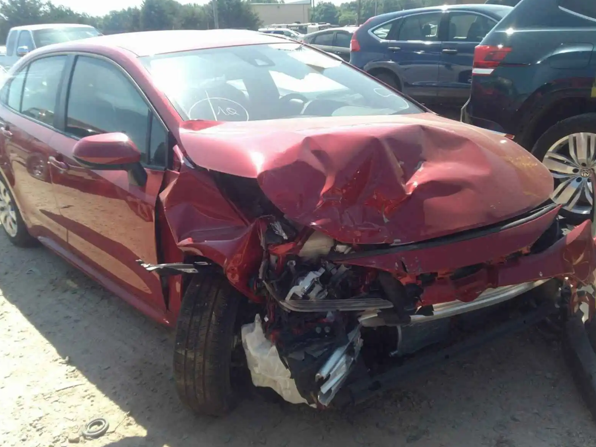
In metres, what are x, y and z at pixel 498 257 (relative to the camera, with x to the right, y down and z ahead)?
(0.75, 0.13, 2.03)

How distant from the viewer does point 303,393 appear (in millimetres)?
1995

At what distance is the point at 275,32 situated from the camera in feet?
94.0

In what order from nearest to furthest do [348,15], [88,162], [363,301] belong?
[363,301]
[88,162]
[348,15]

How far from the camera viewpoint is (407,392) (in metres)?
2.61

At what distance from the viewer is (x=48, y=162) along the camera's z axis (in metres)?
3.38

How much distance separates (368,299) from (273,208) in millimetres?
566

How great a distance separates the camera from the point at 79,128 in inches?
127

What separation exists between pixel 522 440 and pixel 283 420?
41.3 inches

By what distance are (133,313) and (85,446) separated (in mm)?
1164

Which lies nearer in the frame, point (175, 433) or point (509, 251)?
point (509, 251)

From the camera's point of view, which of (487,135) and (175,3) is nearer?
(487,135)

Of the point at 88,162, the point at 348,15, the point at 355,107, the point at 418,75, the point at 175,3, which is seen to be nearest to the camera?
the point at 88,162

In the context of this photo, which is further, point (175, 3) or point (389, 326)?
point (175, 3)

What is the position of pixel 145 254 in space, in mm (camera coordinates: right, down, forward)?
(-758, 156, 2668)

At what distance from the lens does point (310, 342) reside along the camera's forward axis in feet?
6.65

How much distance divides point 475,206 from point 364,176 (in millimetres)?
430

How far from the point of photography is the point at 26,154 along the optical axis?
12.1 feet

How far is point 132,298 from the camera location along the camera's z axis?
2967 millimetres

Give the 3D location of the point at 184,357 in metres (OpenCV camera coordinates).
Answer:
(-0.49, 0.58, 2.30)

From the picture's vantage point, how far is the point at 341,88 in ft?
11.0

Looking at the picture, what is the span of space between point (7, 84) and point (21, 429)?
294 cm

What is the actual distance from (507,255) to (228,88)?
1727 millimetres
